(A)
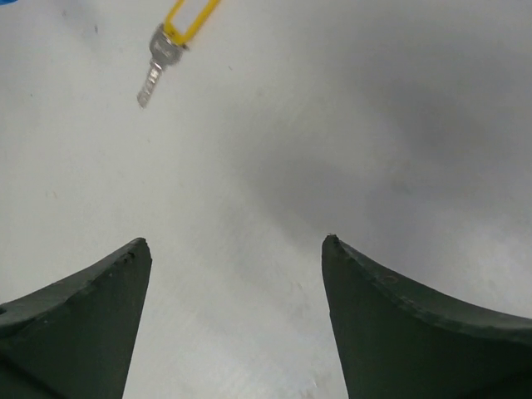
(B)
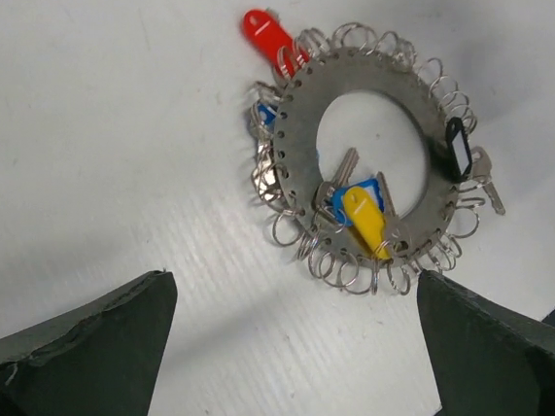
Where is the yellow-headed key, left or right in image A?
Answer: Left
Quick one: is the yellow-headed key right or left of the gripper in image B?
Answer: Right
